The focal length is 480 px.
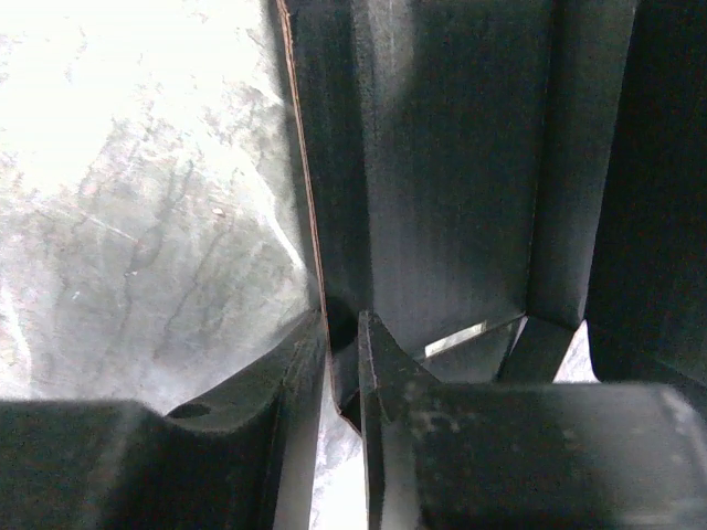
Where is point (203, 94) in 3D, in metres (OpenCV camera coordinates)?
(-0.035, -0.040, 0.113)

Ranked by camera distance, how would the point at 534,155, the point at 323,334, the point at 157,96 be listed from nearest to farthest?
the point at 157,96 < the point at 323,334 < the point at 534,155

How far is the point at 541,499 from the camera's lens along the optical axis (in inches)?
1.16

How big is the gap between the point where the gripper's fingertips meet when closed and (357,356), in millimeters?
22

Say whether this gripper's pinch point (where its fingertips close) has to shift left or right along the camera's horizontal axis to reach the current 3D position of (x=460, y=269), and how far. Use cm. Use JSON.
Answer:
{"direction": "right", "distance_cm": 4.3}

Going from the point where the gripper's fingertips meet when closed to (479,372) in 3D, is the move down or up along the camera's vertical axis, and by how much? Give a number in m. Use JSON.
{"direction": "down", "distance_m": 0.028}

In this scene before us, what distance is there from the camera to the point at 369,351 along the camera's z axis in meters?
0.107

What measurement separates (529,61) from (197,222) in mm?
119

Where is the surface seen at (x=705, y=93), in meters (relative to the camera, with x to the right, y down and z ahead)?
(0.099, -0.049, 0.132)

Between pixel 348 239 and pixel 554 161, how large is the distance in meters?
0.087

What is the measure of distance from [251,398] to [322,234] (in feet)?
0.221

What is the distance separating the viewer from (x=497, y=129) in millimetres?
162

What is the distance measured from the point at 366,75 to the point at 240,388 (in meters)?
0.089

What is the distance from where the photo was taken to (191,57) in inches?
4.27

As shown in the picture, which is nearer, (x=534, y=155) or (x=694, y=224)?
(x=694, y=224)

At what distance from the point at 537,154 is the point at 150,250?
0.447 feet

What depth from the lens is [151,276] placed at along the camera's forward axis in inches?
4.83

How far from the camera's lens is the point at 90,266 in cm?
11.5

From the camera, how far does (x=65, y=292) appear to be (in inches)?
4.49

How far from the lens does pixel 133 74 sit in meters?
0.104

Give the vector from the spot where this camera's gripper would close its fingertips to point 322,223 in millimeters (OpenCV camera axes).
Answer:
(-6, -30, -10)

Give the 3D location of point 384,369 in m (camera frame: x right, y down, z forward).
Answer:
(0.006, 0.021, 0.095)

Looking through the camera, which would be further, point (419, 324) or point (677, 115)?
point (419, 324)

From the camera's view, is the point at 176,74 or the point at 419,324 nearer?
the point at 176,74

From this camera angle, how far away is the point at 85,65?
0.326 ft

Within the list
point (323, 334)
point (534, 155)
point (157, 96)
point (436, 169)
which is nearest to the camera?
point (157, 96)

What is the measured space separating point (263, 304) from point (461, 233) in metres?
0.075
